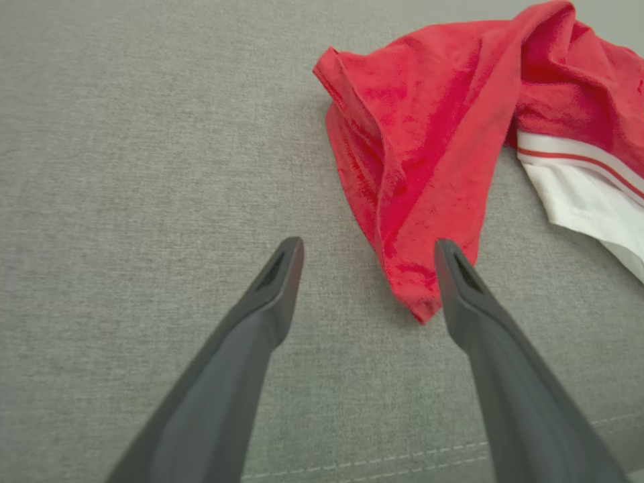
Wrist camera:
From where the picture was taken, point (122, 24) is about 24.5 centimeters away.
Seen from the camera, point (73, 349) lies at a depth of 13.7 centimeters.
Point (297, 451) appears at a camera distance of 13.1 centimeters.
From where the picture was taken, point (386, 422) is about 13.8 centimeters away.
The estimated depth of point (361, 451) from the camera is 13.4 centimeters.
